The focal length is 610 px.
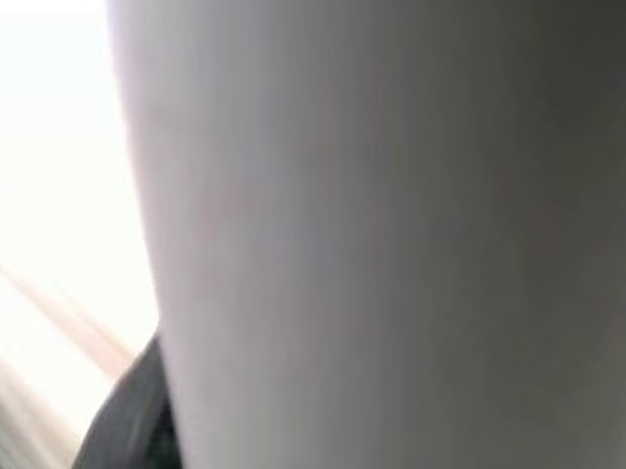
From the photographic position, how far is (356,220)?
49 mm

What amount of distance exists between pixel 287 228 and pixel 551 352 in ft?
0.084

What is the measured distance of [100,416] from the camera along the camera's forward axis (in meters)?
0.068

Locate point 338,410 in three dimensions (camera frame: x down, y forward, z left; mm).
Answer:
(16, 58, -2)

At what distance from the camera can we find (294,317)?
5.5 cm

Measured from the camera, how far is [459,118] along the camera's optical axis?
1.77 inches

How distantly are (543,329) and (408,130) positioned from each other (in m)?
0.022

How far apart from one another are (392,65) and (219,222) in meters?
0.021

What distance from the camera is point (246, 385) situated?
0.060 meters

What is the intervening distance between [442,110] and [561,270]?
0.68 inches

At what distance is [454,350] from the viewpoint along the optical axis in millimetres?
54

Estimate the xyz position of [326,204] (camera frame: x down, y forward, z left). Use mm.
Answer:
(-2, 49, -1)

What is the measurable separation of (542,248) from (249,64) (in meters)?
0.028

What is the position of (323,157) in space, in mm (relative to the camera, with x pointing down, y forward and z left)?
(-6, 48, -1)

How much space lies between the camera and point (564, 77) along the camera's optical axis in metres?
0.044

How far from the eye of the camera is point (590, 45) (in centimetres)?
4.3

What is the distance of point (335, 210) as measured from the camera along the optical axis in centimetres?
4.9
